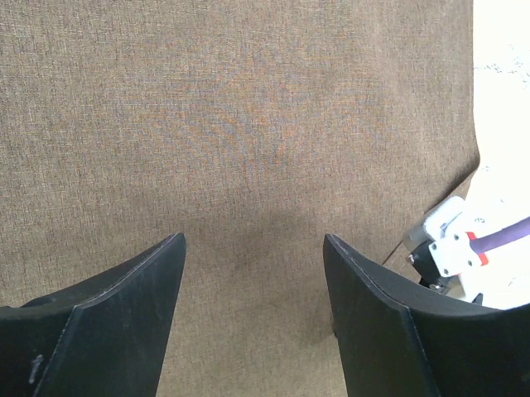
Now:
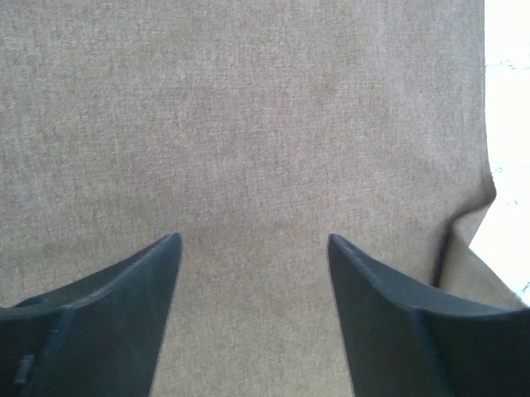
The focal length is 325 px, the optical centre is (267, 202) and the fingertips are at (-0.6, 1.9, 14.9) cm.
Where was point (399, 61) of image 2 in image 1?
[393, 62]
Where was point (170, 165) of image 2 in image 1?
[172, 155]
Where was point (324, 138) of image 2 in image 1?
[322, 134]
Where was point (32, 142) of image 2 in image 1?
[37, 129]
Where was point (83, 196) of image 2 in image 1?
[86, 184]
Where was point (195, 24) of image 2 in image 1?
[199, 18]
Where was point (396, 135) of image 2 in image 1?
[390, 132]
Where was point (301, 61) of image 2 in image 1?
[300, 58]
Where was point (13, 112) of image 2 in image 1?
[19, 99]
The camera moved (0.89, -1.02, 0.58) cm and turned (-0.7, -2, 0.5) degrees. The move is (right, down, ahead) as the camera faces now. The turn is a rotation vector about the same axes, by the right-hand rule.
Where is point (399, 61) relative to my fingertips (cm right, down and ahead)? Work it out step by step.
Match in image 1: (393, 62)
Lens distortion: small
Corrected for the turn = (393, 62) rotated by (0.7, 2, -0.5) degrees = (406, 54)
Parallax in x = 406 - 399 = 7 px, too small to triangulate
Depth by eye ≈ 31.4 cm
Right of the camera ≈ 12.9 cm
Down from the camera ≈ -13.8 cm
From the fingertips = (right, down, depth) - fingertips = (12.9, -13.8, 31.4) - (-0.6, 1.9, 14.9) = (13.5, -15.7, 16.5) cm
Would the fingertips close on that exact spot? no
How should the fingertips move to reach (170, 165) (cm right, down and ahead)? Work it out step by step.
Match in image 1: (172, 155)
Lens distortion: small
Corrected for the turn = (172, 155) rotated by (0.7, 2, -0.5) degrees = (184, 152)
Parallax in x = 184 - 170 = 14 px
Pixels from centre = 184 - 267 = -83 px
Depth = (focal length × move right - pixels from centre × move ahead) / parallax = (325 × 0.89 - (-83) × 0.58) / 14 = (289.25 - (-48.14)) / 14 = 337.39 / 14 = 24.1 cm
Right of the camera = (x - centre x) × depth / focal length = (170 - 267) × 24.1 / 325 = -7.2 cm
Down from the camera = (y - centre y) × depth / focal length = (165 - 202) × 24.1 / 325 = -2.7 cm
From the fingertips = (right, down, depth) - fingertips = (-7.2, -2.7, 24.1) - (-0.6, 1.9, 14.9) = (-6.6, -4.6, 9.2) cm
Would the fingertips close on that exact spot? no
